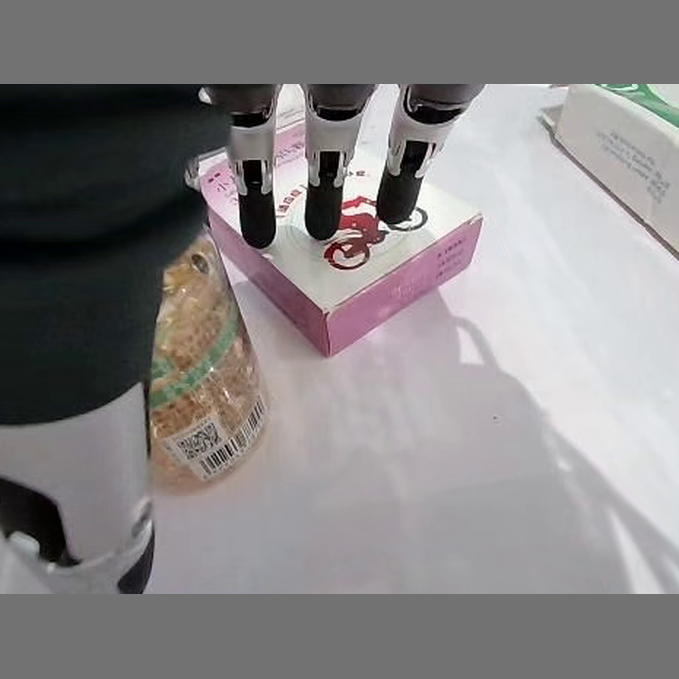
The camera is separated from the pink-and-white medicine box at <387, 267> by 13 cm.
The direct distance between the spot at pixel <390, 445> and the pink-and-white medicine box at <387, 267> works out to 5 cm.
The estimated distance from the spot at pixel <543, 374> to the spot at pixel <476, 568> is 6 cm.
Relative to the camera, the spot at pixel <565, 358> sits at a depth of 14 cm.
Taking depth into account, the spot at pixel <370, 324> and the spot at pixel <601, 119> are 12 cm apart.
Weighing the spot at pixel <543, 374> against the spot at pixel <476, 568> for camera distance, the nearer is the spot at pixel <476, 568>.
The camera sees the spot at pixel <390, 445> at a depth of 12 cm.
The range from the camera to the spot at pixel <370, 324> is 14 cm.
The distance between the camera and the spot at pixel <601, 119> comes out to 18 cm.
